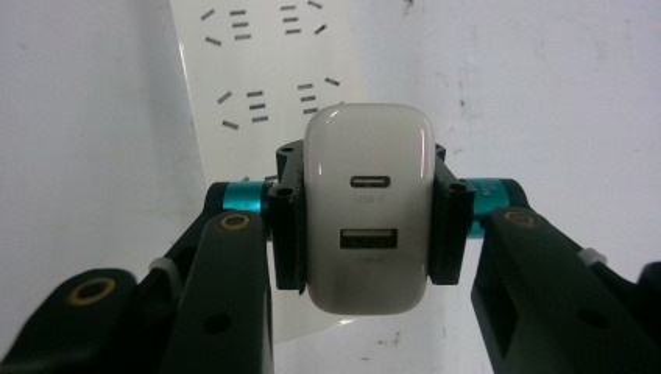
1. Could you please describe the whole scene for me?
A black gripper with teal parts is holding a white charger that has a USB-C port and a larger USB port on its face. Behind it is a pale, slightly marked surface with a light strip lying on it, printed with groups of short dark dashes.
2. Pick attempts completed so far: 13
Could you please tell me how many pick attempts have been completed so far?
13 pick attempts.
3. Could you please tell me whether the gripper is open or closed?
The gripper is closed around an object.
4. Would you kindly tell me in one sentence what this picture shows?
The picture shows a white charger with two USB ports held between the black jaws of a gripper above a pale surface.
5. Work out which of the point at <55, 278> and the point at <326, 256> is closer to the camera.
point at <326, 256>
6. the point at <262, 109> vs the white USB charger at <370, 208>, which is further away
point at <262, 109>
